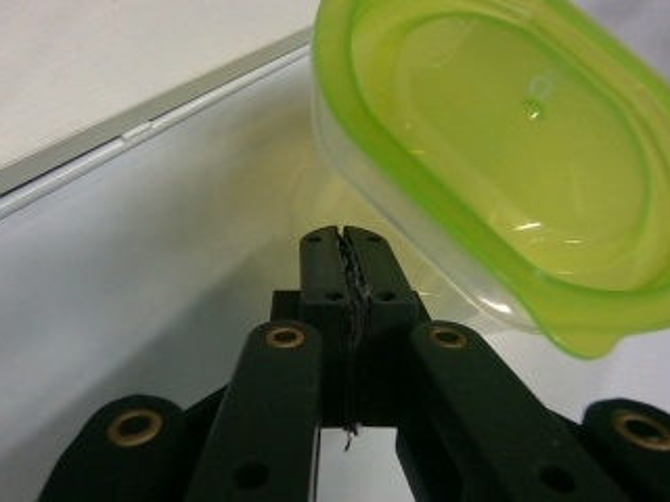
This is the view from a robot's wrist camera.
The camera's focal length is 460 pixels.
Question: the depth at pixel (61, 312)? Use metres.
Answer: 0.104m

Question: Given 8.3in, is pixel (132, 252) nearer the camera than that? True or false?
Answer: true

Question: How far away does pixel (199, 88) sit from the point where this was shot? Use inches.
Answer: 5.6in

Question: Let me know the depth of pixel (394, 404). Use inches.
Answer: 3.2in

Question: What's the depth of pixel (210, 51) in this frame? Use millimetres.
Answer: 144mm

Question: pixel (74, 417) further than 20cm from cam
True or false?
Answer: false

